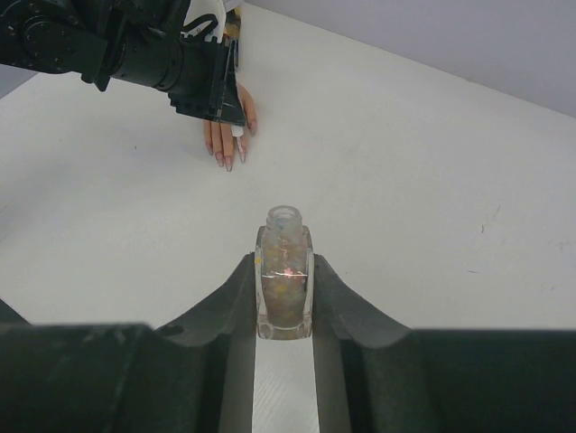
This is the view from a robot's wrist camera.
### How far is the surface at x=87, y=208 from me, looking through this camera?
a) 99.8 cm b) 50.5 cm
b

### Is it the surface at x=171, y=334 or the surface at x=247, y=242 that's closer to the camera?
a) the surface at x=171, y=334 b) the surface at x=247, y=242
a

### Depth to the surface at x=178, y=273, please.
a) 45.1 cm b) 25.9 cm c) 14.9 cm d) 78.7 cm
a

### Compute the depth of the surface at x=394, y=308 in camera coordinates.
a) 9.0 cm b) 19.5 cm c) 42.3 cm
c

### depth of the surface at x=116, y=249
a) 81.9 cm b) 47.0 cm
b

